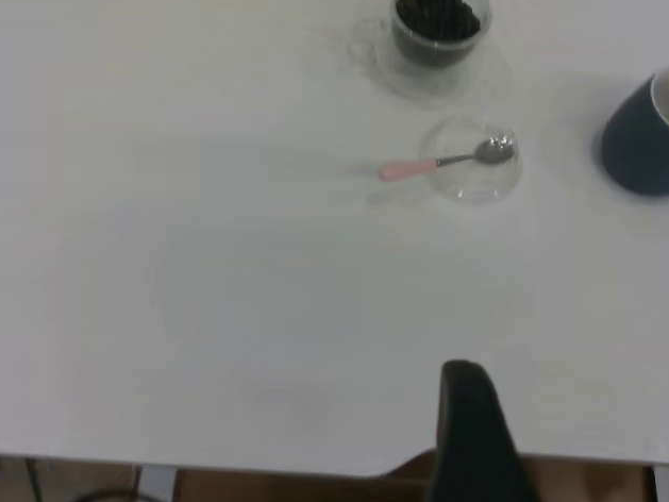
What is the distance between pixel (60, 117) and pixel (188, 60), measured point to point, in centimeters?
12.2 centimeters
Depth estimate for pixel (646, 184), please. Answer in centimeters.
55.6 centimeters
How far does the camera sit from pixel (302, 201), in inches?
21.6 inches
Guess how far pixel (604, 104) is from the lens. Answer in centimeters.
62.3 centimeters
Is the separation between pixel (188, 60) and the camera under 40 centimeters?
no
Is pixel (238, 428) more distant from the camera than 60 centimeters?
no
